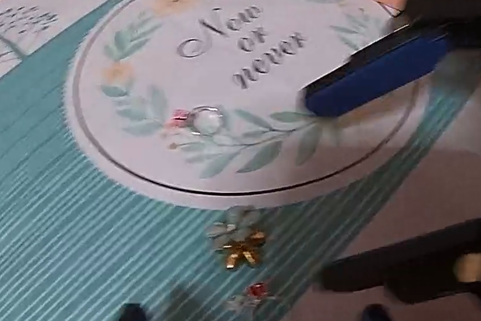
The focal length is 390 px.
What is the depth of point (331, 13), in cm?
21.1
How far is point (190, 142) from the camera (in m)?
0.173
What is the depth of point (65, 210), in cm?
16.2
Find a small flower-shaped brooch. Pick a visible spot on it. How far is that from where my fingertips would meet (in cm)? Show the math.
Where the fingertips would meet: at (248, 314), depth ≈ 13.1 cm
Small flower-shaped brooch: at (238, 235), depth ≈ 15.1 cm
Ahead = object depth − fingertip depth = 15.1 − 13.1 = 2.0 cm
Right of the fingertips ≈ -0.4 cm
Down from the fingertips ≈ -2.6 cm
Straight-line distance = √(ahead² + right² + down²) = √(2.0² + (-0.4)² + (-2.6)²) = 3.3 cm
